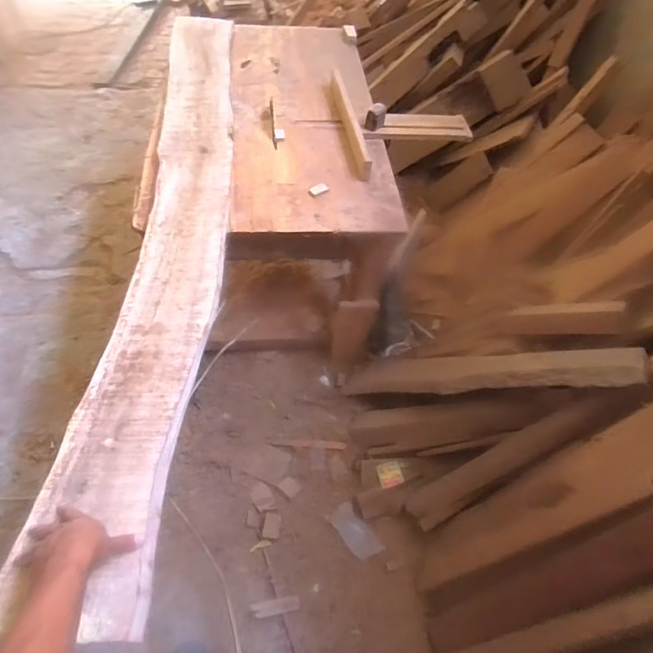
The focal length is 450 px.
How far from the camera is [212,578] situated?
4.372 feet

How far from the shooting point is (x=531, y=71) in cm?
221.3

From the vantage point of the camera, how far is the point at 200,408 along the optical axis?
158.0cm

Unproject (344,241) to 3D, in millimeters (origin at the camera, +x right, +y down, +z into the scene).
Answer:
(53, -245, 1304)

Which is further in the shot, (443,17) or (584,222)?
(443,17)

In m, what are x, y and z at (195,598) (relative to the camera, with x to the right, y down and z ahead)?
(-0.376, 0.783, 1.302)

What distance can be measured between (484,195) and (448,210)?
22.9 cm

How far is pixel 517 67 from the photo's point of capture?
2.152m

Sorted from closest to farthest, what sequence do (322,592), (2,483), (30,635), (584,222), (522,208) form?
(30,635) < (322,592) < (2,483) < (584,222) < (522,208)

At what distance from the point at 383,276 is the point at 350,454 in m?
0.606

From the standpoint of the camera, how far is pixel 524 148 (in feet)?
6.491

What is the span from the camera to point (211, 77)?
4.919 feet

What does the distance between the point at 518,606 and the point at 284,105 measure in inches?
62.12

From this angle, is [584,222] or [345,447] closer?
[345,447]

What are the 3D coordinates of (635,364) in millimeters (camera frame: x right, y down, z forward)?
(673, 82, 987)

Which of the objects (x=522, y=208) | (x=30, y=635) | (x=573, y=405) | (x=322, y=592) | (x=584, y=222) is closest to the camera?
(x=30, y=635)

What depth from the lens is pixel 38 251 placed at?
6.684ft

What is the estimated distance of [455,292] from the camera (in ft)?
6.905

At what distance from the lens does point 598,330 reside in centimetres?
124.2

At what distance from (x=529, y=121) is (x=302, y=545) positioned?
6.612ft

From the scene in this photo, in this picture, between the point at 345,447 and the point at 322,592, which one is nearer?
the point at 322,592

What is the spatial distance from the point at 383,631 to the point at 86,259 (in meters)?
1.868

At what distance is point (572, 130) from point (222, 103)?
4.516 feet
